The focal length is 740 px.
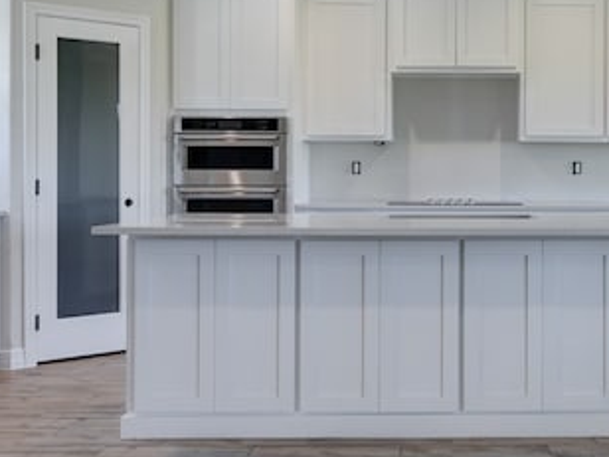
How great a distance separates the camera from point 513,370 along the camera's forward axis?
309cm

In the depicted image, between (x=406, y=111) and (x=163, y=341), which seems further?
(x=406, y=111)

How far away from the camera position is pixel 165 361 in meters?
3.25

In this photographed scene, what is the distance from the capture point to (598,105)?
16.0 feet

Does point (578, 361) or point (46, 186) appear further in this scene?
point (46, 186)

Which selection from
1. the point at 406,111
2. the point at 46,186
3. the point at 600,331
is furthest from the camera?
the point at 406,111

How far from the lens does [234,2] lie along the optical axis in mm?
4864

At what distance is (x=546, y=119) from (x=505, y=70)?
0.47 meters

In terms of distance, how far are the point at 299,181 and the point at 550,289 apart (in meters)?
2.50

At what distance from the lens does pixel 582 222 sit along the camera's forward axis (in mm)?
3069

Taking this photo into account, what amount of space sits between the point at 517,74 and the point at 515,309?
2.36 meters

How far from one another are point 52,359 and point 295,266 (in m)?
2.15

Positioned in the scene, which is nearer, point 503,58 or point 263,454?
point 263,454

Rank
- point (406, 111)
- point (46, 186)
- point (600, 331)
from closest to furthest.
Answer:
point (600, 331)
point (46, 186)
point (406, 111)

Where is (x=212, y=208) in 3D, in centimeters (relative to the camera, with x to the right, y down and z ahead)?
(-58, -14, 494)

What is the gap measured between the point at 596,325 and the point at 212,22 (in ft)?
10.3

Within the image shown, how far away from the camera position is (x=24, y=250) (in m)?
4.51

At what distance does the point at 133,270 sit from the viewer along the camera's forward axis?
10.6 feet

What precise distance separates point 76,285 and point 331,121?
1907 mm

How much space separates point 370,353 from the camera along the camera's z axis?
3.15 metres

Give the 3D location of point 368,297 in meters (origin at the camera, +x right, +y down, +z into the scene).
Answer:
(0.27, 0.28, 3.12)

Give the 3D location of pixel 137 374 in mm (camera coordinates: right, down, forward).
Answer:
(-677, 596, 3277)

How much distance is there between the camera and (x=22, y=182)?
4466 millimetres
